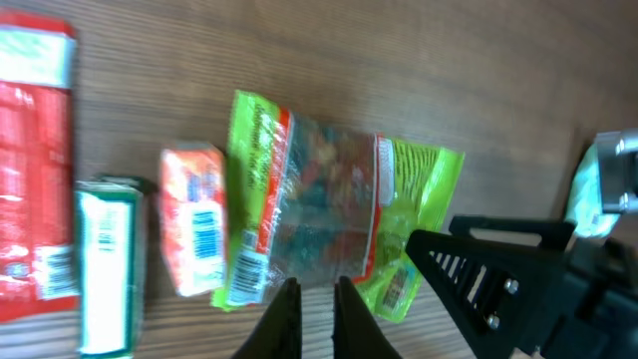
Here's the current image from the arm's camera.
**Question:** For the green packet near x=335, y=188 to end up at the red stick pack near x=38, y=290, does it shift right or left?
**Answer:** left

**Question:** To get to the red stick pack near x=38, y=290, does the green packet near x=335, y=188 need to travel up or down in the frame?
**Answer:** down

